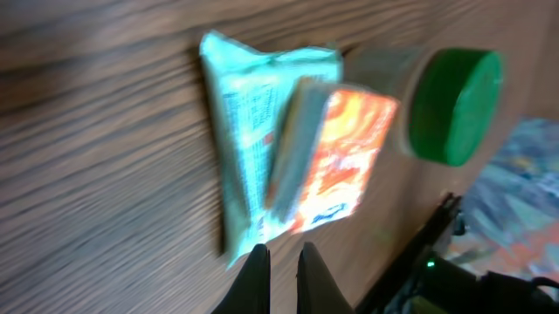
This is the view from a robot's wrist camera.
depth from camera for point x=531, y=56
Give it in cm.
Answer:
54.9 centimetres
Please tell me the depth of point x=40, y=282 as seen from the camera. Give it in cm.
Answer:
11.5 centimetres
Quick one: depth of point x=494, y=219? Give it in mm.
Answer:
772 millimetres
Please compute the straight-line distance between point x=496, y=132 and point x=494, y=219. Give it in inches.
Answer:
13.9 inches
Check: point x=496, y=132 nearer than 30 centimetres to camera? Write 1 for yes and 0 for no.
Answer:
0
